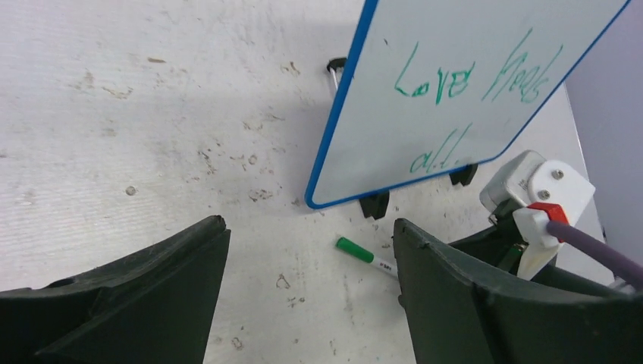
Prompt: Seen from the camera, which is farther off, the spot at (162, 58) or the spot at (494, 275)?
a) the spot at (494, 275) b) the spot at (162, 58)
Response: b) the spot at (162, 58)

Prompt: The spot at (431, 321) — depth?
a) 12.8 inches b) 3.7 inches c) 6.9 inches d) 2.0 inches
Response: b) 3.7 inches

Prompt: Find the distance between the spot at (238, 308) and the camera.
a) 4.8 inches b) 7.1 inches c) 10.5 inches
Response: c) 10.5 inches

